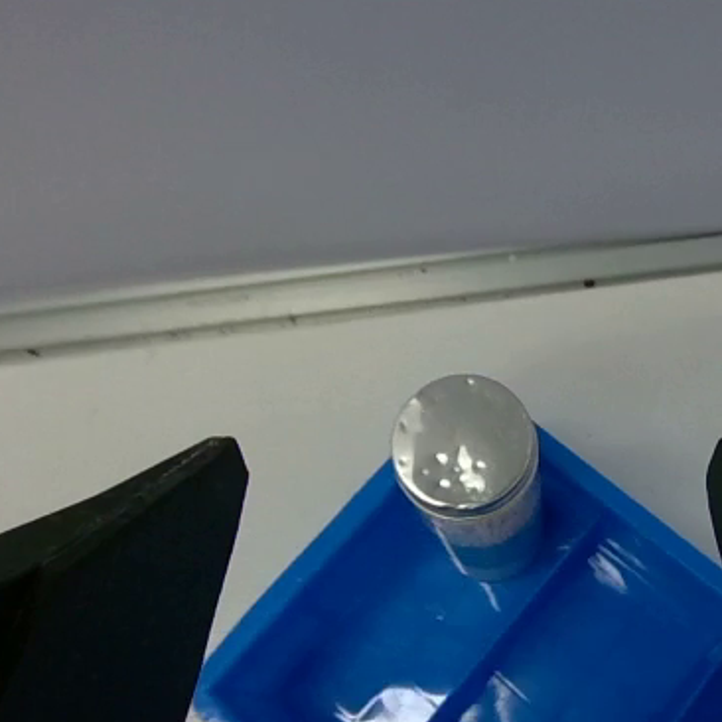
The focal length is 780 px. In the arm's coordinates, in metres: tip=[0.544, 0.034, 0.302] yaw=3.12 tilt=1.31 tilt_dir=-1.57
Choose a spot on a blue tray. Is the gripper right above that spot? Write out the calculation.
Blue tray: pixel (498, 667)
Going straight down, the gripper lands at: (521, 624)
Offset right in the picture ≈ -0.015 m
Offset up in the picture ≈ -0.018 m
Picture right, in the arm's axes = (cos(yaw), sin(yaw)) = (cos(3.12), sin(3.12)) = (-1.000, 0.022)
Picture up, in the arm's axes = (-sin(yaw), cos(yaw)) = (-0.022, -1.000)
Move = offset right · picture right + offset up · picture up = -0.015 · (-1.000, 0.022) + (-0.018) · (-0.022, -1.000) = (0.015, 0.018) m
Goal = tip + move = (0.544, 0.034) + (0.015, 0.018) = (0.559, 0.052) m
Distance to move = √(0.015² + 0.018²) = 0.023 m
Lined up (within 0.02 m)? 0.023 ≥ 0.02, so no
